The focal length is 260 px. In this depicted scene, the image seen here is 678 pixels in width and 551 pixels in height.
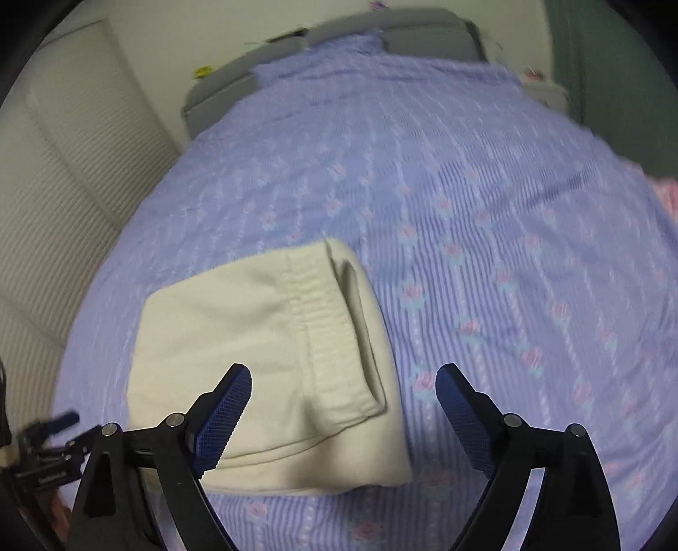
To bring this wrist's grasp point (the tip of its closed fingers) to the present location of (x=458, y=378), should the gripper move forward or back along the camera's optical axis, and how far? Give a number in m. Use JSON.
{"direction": "back", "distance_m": 0.038}

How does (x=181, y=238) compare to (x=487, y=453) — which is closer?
(x=487, y=453)

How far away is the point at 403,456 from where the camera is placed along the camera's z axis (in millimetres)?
150

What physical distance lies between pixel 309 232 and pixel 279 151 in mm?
343

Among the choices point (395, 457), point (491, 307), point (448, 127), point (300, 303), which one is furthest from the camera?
point (448, 127)

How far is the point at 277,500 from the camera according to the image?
15.0cm

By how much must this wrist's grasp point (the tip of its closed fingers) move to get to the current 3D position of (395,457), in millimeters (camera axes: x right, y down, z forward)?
(35, 77, 21)

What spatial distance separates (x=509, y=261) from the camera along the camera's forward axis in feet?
0.680

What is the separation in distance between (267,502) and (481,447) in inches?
7.06

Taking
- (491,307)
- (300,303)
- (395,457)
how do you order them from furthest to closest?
(300,303) > (491,307) > (395,457)

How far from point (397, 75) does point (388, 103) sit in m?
0.366

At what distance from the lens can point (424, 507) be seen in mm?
123

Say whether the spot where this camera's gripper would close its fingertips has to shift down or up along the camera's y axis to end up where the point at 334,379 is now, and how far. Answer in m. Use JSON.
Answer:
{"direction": "down", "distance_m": 0.032}

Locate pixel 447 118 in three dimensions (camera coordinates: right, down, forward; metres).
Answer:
(0.222, -0.363, 0.429)

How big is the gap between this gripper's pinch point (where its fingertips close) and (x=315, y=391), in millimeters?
81

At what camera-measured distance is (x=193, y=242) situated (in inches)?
15.74

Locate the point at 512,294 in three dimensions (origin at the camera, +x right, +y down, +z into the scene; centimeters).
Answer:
(14.6, 0.3, 19.0)

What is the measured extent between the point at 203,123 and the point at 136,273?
141.4 cm

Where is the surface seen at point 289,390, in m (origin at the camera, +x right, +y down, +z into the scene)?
(-0.043, 0.082, 0.201)

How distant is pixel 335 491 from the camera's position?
0.146 meters

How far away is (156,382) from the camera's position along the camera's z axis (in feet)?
0.771

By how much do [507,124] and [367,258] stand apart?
449 millimetres

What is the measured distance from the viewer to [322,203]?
333mm

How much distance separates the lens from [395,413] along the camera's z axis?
0.556 feet

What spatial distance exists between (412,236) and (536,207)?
0.524 feet

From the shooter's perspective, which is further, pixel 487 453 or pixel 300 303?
pixel 300 303

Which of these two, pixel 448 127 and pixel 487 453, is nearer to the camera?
pixel 487 453
